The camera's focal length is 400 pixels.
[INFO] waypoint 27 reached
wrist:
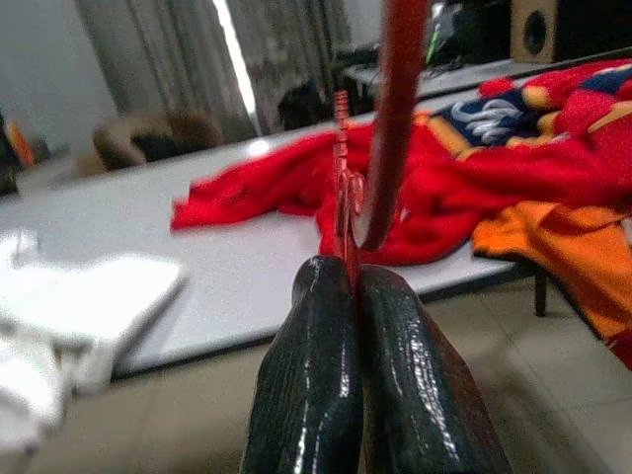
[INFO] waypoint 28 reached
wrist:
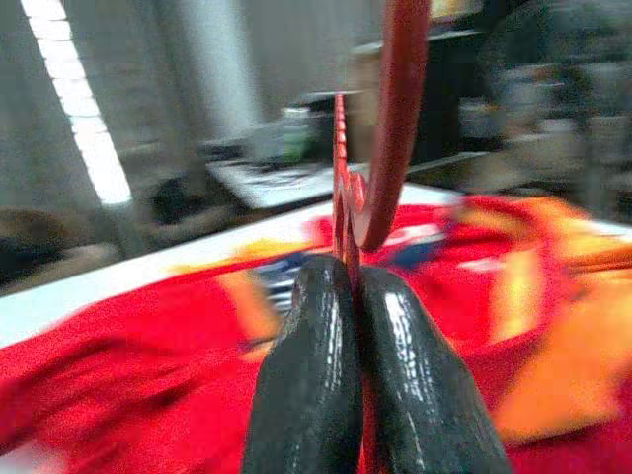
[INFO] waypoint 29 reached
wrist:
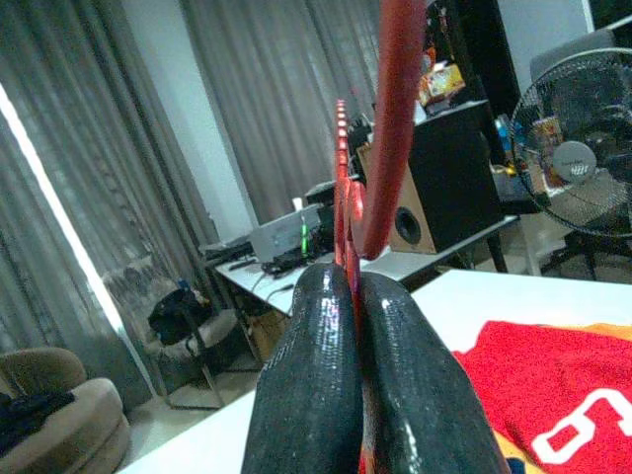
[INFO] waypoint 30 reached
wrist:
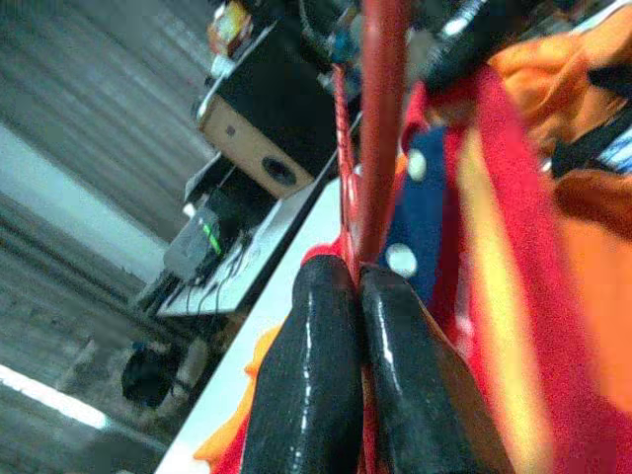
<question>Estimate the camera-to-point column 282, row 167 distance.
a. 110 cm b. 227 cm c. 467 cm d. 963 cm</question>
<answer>a.</answer>
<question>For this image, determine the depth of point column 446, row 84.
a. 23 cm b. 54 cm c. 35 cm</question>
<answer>a.</answer>
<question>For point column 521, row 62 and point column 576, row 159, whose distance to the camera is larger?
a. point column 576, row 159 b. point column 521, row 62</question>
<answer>b.</answer>
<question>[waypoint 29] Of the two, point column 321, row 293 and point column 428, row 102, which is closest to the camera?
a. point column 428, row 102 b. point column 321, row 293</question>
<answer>b.</answer>
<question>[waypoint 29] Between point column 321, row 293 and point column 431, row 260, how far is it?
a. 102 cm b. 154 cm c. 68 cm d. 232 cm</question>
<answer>a.</answer>
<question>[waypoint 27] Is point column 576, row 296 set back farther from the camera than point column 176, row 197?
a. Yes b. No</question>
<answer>b.</answer>
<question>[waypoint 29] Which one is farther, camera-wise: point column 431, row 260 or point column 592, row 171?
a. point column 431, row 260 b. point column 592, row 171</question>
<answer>a.</answer>
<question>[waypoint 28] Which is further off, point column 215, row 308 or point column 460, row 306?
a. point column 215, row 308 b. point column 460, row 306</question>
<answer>a.</answer>
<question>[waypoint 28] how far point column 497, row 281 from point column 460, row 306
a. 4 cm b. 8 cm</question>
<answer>a.</answer>
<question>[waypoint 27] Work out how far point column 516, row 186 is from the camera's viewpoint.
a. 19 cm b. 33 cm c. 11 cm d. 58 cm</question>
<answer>b.</answer>
